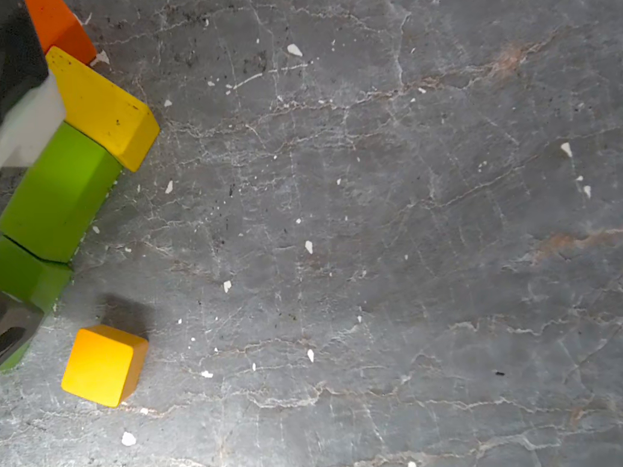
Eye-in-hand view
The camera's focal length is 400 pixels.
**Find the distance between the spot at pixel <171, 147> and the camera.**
I'd estimate 0.228 m.

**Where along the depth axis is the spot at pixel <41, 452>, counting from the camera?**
Around 0.196 m.

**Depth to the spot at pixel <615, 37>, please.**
About 0.269 m.

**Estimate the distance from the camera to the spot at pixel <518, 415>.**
0.234 m.

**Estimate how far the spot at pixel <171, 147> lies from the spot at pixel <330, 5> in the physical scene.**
Around 0.118 m.

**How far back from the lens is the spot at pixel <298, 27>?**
The spot at pixel <298, 27> sits about 0.246 m away.

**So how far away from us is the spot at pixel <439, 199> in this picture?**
Its depth is about 0.244 m.

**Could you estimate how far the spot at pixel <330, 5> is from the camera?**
Close to 0.250 m.

